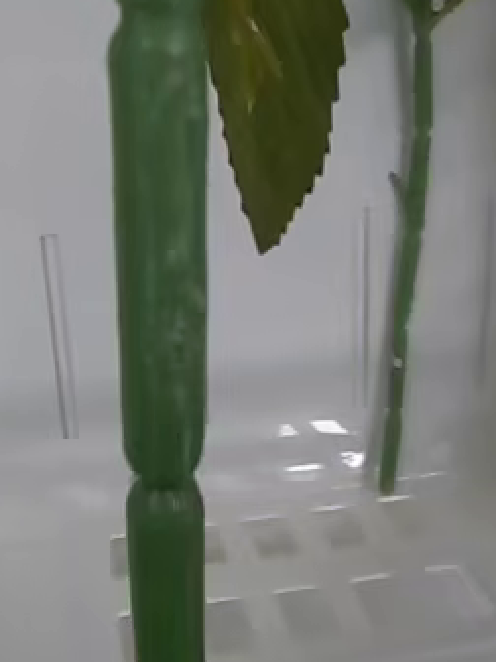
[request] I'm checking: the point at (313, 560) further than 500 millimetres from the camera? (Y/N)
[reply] N
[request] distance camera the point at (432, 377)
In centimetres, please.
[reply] 29.8
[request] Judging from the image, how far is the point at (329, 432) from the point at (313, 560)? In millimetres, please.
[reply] 49
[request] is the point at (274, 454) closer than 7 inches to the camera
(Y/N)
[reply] N
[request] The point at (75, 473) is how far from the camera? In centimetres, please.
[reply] 27.5
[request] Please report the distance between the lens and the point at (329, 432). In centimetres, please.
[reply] 29.4
